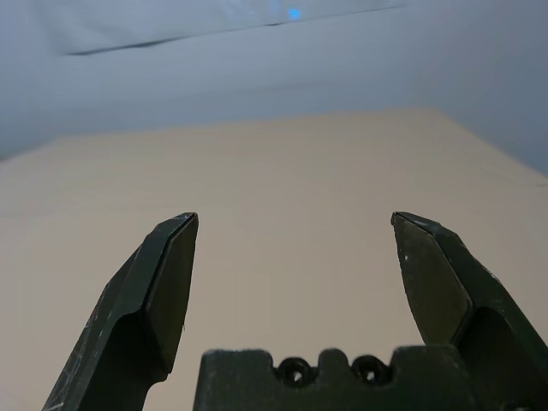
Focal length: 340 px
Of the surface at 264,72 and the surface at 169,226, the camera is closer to the surface at 169,226.
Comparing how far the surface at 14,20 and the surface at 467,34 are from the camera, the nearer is the surface at 467,34.
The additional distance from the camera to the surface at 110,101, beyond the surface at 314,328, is 24.9 inches.
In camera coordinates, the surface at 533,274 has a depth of 11.0 inches.
